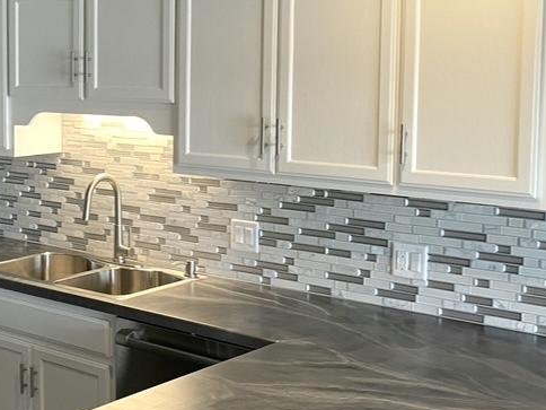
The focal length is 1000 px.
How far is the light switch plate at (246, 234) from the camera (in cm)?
375.0
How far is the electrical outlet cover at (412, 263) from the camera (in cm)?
331.1
